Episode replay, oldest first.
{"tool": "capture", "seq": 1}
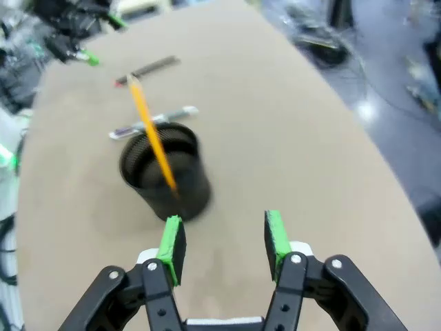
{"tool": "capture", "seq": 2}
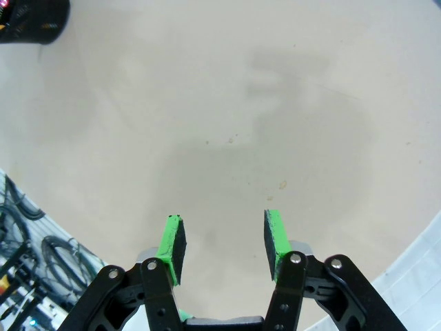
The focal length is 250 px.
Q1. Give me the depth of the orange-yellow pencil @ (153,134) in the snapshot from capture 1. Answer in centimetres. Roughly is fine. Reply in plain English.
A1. Its depth is about 23 cm.

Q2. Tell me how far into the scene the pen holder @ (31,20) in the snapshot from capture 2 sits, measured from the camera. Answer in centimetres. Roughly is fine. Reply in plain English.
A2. Maybe 19 cm.

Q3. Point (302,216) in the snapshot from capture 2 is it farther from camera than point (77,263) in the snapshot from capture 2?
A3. Nope.

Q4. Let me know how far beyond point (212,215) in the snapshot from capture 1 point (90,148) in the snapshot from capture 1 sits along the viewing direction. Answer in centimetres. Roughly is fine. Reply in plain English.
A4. That's about 7 cm.

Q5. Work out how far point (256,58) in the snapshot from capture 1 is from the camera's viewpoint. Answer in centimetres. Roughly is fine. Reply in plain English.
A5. 45 cm, roughly.

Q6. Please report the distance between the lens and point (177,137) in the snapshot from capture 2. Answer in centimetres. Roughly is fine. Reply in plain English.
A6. Approximately 29 cm.

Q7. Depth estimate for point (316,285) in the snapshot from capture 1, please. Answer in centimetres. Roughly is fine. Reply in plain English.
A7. 10 cm or so.

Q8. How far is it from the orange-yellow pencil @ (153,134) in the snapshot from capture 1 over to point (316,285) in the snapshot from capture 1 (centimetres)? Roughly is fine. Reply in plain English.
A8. I'd say 19 cm.

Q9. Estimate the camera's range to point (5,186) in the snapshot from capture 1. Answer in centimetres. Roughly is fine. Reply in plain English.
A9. Roughly 53 cm from the viewpoint.

